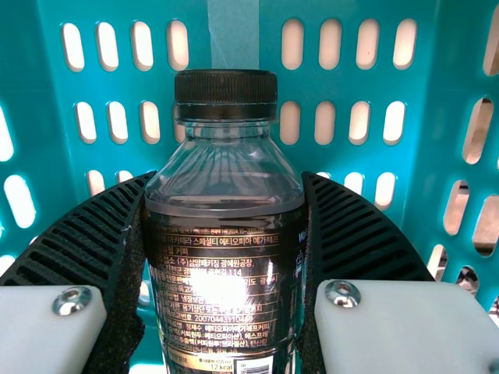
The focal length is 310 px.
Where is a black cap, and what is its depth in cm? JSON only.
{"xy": [232, 95], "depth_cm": 10.3}
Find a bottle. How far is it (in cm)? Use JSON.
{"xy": [224, 218], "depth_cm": 9.9}
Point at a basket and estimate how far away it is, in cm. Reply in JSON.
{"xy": [388, 83], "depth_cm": 15.0}
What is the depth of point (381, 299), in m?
0.066
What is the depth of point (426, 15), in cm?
13.8
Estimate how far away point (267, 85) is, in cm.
10.8
